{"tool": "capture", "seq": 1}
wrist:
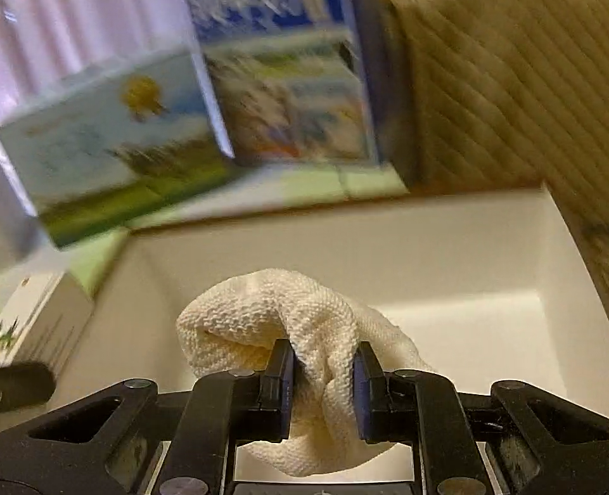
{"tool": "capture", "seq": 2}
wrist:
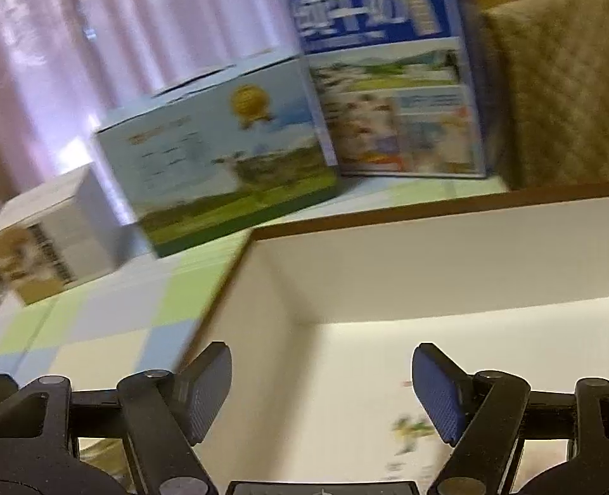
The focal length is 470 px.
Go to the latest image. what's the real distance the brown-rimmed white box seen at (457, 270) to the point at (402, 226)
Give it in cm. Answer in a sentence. My estimate is 6.1 cm.
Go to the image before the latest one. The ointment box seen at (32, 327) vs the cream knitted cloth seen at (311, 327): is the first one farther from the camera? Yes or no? yes
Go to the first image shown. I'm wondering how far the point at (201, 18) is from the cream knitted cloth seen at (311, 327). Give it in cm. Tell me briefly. Somewhere around 52.9 cm.
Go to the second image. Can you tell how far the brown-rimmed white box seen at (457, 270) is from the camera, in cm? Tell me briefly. 37.6 cm from the camera.
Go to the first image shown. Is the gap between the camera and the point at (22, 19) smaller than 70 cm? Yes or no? no
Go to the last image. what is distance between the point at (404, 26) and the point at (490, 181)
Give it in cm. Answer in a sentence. It's about 21.9 cm.
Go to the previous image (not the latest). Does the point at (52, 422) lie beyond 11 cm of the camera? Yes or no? no
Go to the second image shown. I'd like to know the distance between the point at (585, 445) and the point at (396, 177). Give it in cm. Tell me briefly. Somewhere around 60.2 cm.
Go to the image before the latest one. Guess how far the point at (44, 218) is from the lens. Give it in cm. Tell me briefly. Roughly 58.1 cm from the viewpoint.
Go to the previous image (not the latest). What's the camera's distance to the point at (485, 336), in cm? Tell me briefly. Roughly 36.2 cm from the viewpoint.
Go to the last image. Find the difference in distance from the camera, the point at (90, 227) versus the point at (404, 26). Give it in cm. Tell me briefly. 13.2 cm more distance.
